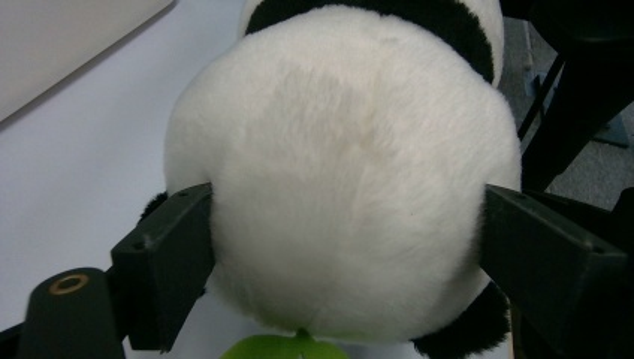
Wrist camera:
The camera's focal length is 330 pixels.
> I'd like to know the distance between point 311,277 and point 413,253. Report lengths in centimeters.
2.8
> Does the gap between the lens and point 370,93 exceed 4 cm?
yep
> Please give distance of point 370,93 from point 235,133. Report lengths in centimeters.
3.9
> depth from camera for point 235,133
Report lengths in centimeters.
9.2
